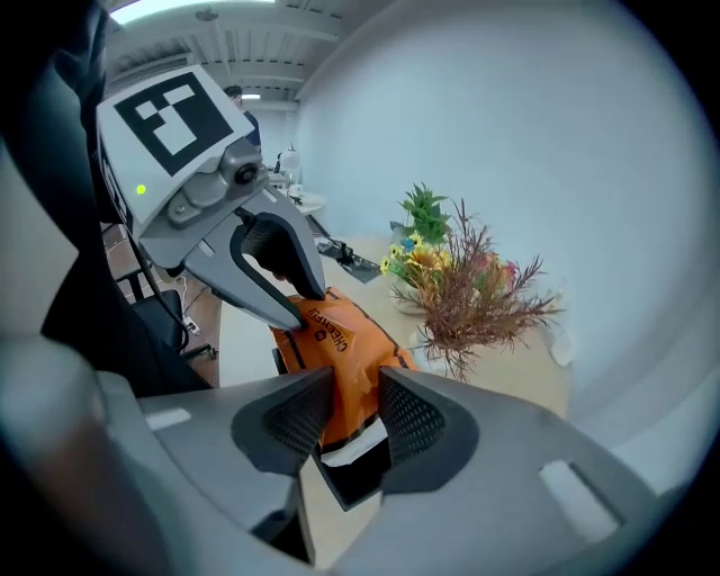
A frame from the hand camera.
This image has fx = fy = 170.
Input: What's the z-distance of pixel (403,287) from the camera?
A) 282 mm
B) 410 mm
Output: B) 410 mm
Input: What's the camera depth reading for pixel (345,261)?
A) 576 mm
B) 1065 mm
Output: A) 576 mm
Input: i need the depth for pixel (345,194)
A) 3406 mm
B) 1730 mm
Output: B) 1730 mm
Input: Range to pixel (483,379)?
A) 144 mm
B) 1316 mm
C) 301 mm
D) 630 mm
Output: C) 301 mm
Input: I need to know if pixel (254,192) is closer than 200 mm to the camera.
A) No
B) Yes
Output: B) Yes
